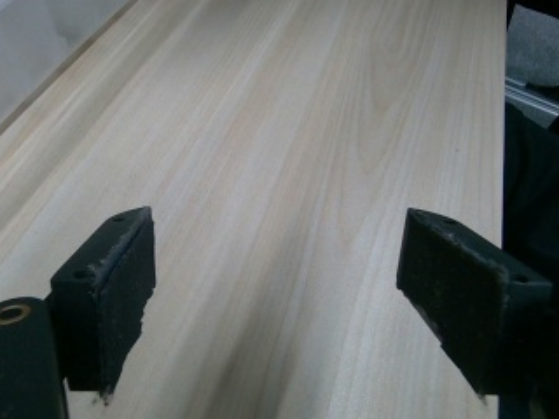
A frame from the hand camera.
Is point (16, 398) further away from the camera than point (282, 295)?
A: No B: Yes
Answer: A
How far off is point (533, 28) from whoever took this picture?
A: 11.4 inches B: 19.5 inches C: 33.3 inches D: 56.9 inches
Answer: D
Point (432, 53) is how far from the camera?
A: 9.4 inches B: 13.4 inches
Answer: A
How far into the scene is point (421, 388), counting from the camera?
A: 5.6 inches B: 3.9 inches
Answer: A
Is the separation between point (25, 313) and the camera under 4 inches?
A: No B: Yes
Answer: B
